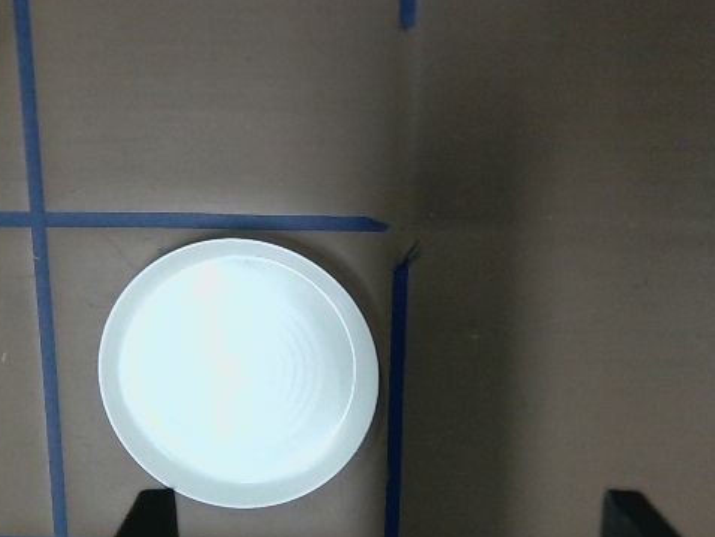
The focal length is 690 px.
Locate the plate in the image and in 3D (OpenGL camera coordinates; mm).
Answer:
(238, 373), at (-80, -71, -462)

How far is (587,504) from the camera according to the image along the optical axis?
1.599 feet

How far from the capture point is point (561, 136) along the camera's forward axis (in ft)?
1.45

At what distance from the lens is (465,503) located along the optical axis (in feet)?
1.59

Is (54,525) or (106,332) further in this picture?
(54,525)

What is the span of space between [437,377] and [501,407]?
0.160 ft

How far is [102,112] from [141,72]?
1.41 inches

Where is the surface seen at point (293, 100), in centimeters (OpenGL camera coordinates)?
(-4.0, 10.5, -43.4)

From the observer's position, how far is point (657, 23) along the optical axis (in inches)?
16.92

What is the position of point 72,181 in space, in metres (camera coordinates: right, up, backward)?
(-0.184, 0.056, -0.440)

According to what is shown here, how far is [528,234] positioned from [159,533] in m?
0.36

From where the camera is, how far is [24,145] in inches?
17.12

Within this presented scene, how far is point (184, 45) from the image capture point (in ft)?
1.40

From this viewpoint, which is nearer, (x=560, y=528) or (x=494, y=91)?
(x=494, y=91)

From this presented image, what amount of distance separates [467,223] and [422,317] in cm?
6.8

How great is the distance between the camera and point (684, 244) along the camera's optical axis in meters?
0.46

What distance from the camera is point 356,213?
0.45 metres
